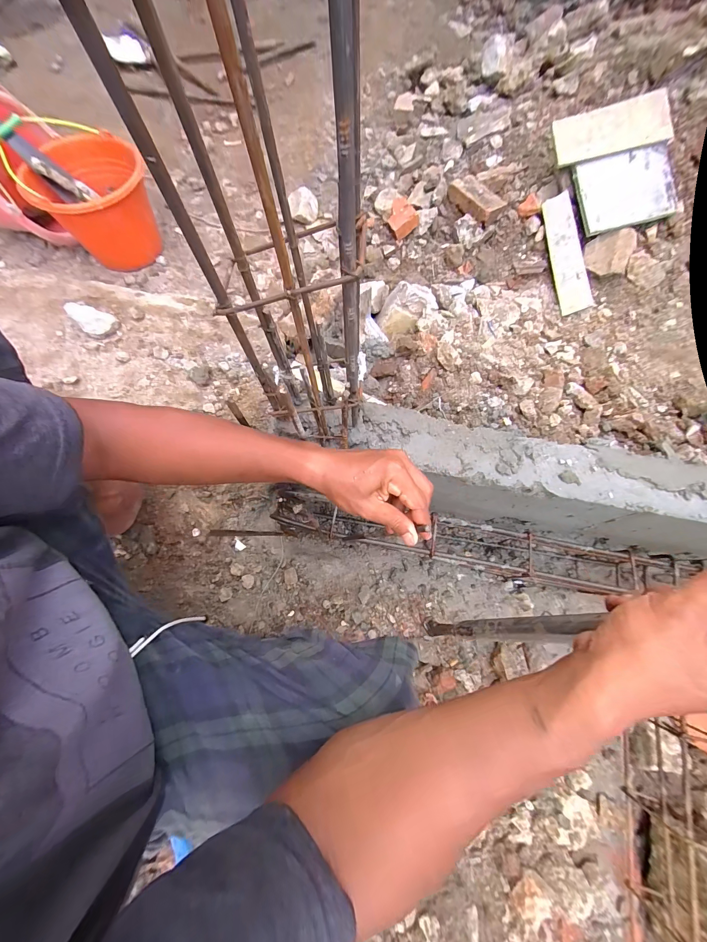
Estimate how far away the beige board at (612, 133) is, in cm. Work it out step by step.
Opposite edges: (553, 143), (670, 114)
Physical span ≈ 30.2 cm
Apparent span = √((670 − 553)² + (143 − 114)²) = 121 px
Focal length ≈ 330 px
Depth = focal length × physical span ÷ apparent span = 330 × 30.2 ÷ 121 = 82.4 cm
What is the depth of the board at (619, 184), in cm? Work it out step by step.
Opposite edges: (577, 199), (674, 178)
Physical span ≈ 25.8 cm
Apparent span = √((674 − 577)² + (199 − 178)²) = 99 px
Depth = focal length × physical span ÷ apparent span = 330 × 25.8 ÷ 99 = 86.0 cm
